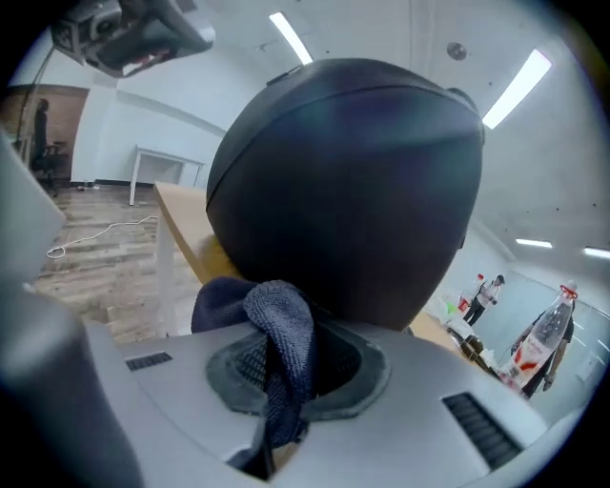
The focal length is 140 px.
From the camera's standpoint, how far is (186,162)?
156.9cm

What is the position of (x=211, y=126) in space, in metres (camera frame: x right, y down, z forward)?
(-1.802, -2.302, 2.109)

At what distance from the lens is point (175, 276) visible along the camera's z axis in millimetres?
865

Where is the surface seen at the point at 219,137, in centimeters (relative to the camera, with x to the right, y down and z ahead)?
(-173.4, -220.5, 239.8)

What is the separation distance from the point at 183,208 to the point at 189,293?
885mm

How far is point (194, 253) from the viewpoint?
6.16 inches

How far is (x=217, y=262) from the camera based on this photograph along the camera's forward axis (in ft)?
0.539

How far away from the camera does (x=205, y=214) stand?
0.883ft

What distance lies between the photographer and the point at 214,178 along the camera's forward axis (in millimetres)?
145

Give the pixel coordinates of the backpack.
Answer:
(348, 186)

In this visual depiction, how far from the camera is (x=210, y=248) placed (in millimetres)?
183

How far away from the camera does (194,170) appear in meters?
2.425

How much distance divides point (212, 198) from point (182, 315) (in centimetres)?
92.3

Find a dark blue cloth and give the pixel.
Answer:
(275, 348)
